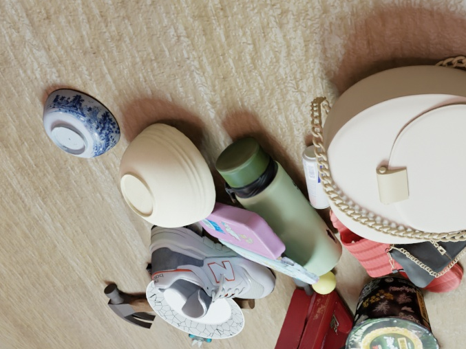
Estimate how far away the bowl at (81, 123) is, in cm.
89.4
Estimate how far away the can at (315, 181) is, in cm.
84.7
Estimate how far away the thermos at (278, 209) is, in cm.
88.4
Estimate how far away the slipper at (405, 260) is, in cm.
90.9
